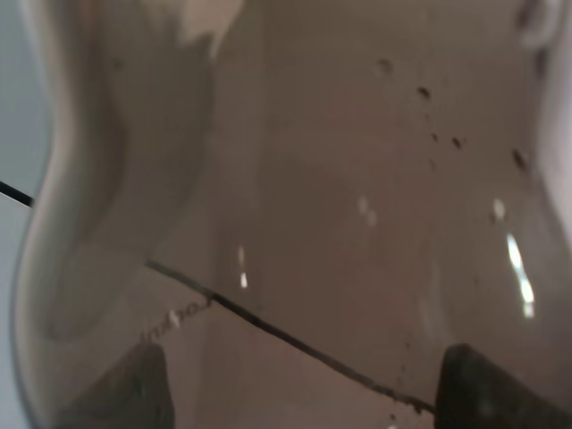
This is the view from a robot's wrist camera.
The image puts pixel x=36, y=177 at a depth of 32.7 cm.
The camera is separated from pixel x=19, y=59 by 32.4 cm.
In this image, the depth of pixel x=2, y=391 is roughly 32.2 cm.
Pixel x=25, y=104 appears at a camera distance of 32.5 cm.
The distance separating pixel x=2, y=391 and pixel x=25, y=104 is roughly 16.9 cm.
